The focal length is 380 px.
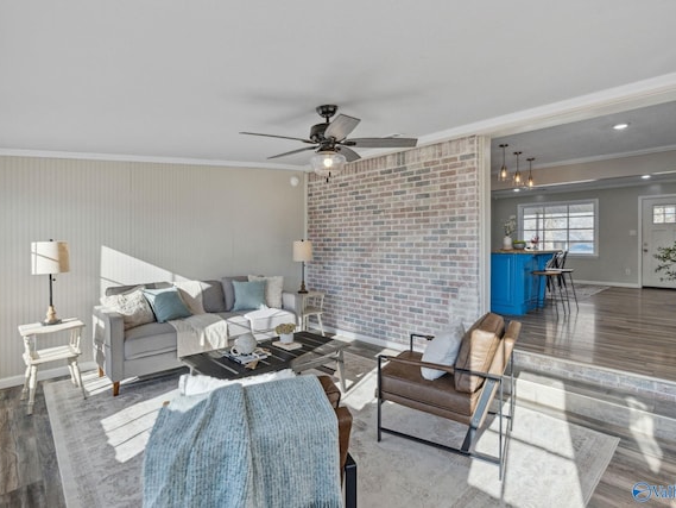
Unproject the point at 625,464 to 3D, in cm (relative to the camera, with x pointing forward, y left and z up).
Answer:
(254, -184, -135)

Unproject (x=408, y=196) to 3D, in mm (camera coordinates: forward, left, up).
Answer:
(4796, -865, 706)

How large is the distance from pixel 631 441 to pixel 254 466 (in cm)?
291

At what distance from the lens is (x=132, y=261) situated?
463 cm

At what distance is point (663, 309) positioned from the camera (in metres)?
6.45

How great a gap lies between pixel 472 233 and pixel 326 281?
248 centimetres

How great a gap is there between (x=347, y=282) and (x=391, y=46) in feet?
12.2

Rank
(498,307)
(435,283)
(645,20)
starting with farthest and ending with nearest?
(498,307) → (435,283) → (645,20)

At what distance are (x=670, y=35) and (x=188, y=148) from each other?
4292 millimetres

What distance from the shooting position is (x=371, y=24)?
203cm

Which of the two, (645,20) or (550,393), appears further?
(550,393)

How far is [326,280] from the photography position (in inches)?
234

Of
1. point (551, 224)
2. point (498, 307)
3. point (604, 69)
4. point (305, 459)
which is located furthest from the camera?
point (551, 224)

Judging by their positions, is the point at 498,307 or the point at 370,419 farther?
the point at 498,307

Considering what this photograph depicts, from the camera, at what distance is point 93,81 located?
101 inches

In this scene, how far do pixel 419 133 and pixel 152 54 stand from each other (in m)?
2.88

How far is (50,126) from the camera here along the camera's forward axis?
337cm

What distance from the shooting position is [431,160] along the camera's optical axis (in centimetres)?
452

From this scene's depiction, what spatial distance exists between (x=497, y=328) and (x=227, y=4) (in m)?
2.51

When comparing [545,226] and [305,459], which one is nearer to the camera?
[305,459]

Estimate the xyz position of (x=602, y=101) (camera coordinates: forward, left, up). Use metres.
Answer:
(3.17, -2.13, 1.22)

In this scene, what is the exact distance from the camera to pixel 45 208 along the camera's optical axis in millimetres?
4098

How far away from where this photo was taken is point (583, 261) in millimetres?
9838
